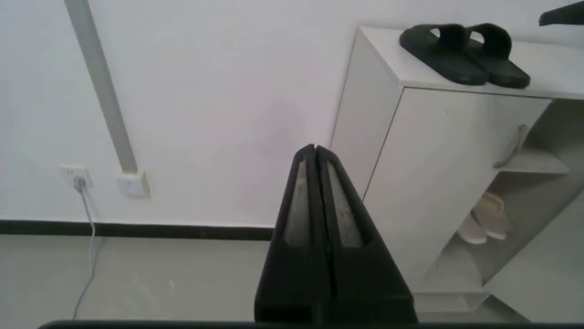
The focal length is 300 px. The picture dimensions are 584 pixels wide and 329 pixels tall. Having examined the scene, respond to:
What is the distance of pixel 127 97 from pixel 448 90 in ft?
2.493

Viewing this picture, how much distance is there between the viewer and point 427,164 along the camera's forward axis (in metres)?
0.591

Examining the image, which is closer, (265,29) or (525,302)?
(265,29)

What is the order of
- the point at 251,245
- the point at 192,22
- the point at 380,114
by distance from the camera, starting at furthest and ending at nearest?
the point at 251,245
the point at 192,22
the point at 380,114

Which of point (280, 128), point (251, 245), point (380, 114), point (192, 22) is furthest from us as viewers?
point (251, 245)

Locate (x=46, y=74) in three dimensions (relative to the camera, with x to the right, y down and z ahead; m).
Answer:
(-0.604, -0.237, 0.734)

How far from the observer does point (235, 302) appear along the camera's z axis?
102.2 centimetres

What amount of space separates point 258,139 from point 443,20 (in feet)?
1.904

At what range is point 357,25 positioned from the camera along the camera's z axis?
715 mm

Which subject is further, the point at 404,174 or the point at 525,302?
the point at 525,302

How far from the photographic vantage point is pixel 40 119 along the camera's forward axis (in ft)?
2.652

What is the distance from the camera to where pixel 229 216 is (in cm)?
110.0

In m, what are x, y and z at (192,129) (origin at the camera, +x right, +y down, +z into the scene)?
(-0.279, -0.115, 0.859)

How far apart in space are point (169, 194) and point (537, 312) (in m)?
1.224

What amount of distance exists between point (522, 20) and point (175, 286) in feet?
4.293

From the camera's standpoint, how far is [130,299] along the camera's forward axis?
984mm

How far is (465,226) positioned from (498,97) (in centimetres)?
50.1

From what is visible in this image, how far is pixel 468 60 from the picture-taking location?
21.28 inches

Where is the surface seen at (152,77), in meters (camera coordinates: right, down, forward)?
(-0.348, -0.236, 0.757)

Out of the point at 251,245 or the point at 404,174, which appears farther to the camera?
the point at 251,245

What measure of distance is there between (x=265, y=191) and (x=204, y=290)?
1.329ft

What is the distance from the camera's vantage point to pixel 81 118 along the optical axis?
32.04 inches

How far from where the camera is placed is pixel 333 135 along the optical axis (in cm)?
89.7
